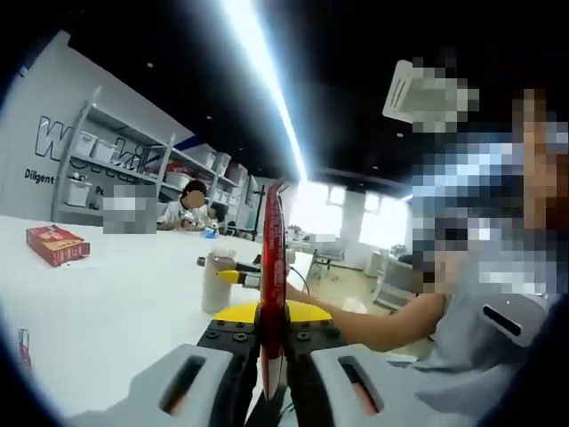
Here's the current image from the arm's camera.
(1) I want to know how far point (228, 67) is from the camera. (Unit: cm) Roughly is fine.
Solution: About 166 cm
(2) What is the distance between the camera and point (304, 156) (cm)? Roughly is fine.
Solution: About 407 cm
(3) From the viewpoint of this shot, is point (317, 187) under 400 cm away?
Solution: No
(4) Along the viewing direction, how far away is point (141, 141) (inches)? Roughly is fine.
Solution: About 85 in
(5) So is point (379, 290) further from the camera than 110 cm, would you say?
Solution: Yes
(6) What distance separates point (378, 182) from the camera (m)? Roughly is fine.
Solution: About 4.54 m
